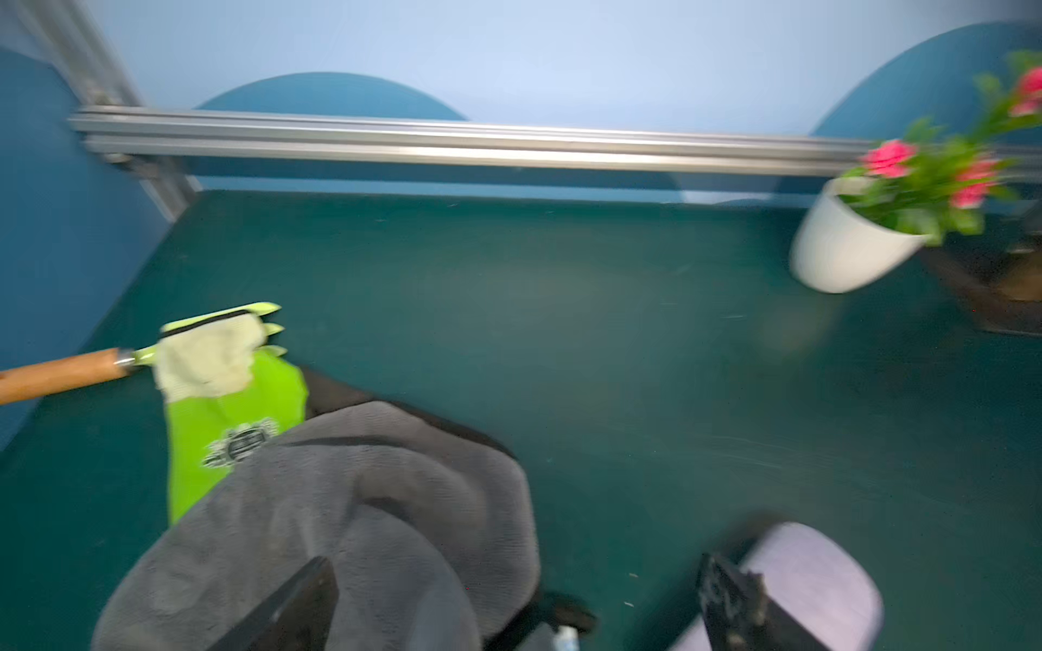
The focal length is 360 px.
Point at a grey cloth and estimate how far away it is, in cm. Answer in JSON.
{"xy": [367, 489], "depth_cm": 21.2}
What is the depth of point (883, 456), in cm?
28.6
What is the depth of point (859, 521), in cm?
25.8
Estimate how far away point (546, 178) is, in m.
0.445
